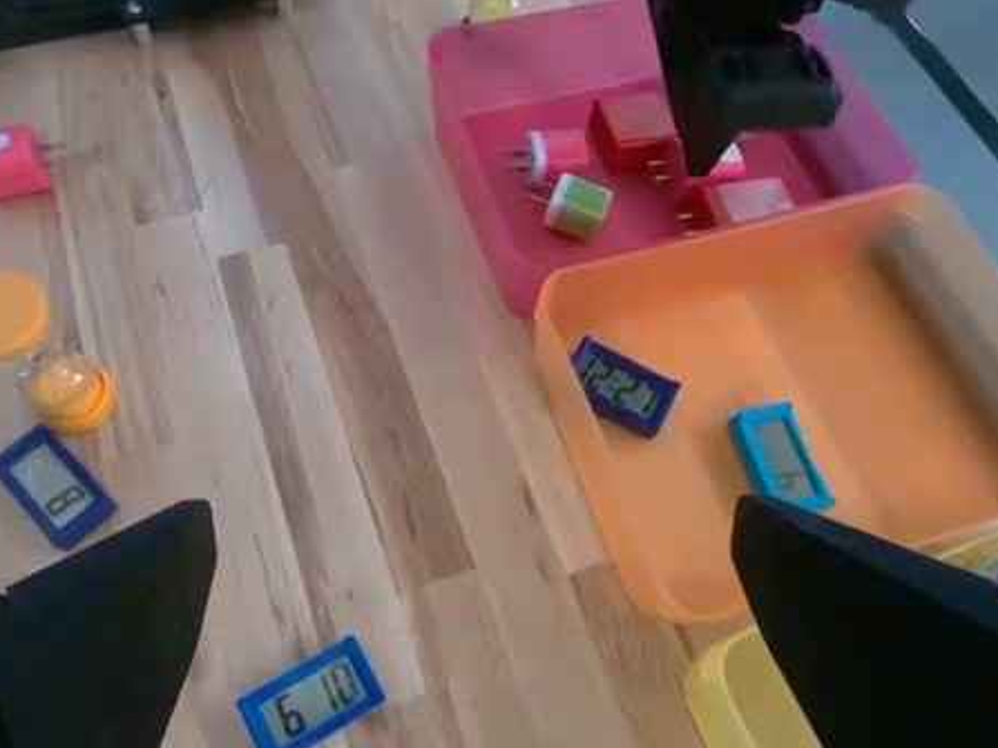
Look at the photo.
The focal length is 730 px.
If the blue clock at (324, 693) were moved across to the opposite side of the gripper, which way would it go in the image, left or right?
Options: right | left
Answer: right
To push the blue clock away from the gripper, which side of it should your hand go on, left or right, as seen from the camera?
Options: right | left
Answer: right
